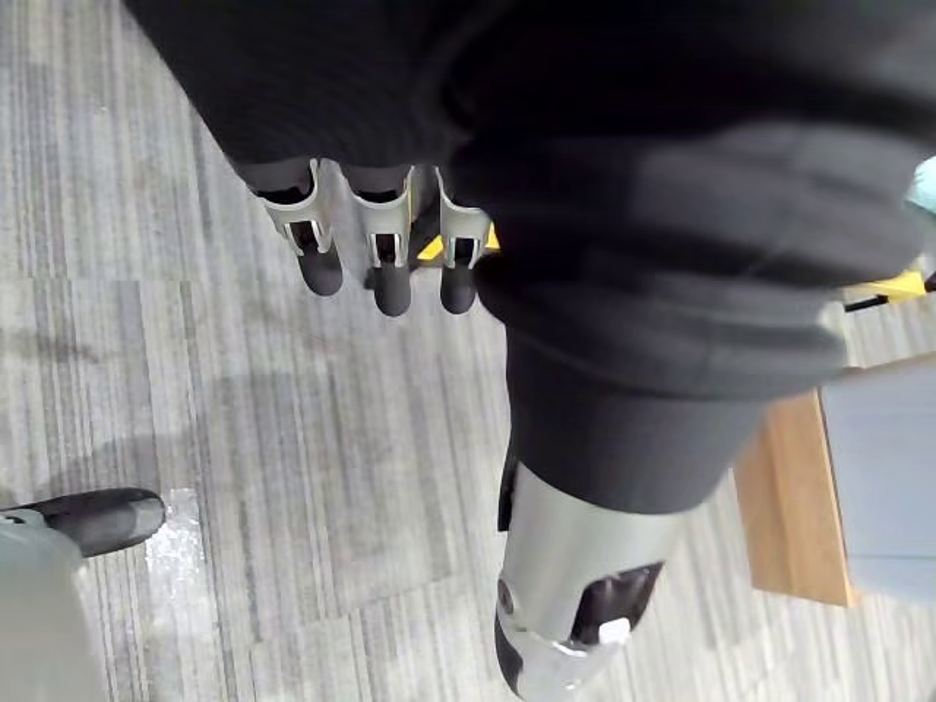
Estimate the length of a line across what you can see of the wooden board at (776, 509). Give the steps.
True span ≈ 24.1 cm
Endpoints: (741, 516), (836, 498)
Span in pixels = √((836 - 741)² + (516 - 498)²) = 97 px
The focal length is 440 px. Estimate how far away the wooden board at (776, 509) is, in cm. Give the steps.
Depth = focal length · true span / span in pixels = 440 · 24.1 / 97 = 109.3 cm
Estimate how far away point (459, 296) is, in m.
0.18
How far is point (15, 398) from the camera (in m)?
0.49
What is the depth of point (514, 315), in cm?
6.2
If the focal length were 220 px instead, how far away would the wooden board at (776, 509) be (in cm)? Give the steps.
Depth = focal length · true span / span in pixels = 220 · 24.1 / 97 = 54.7 cm
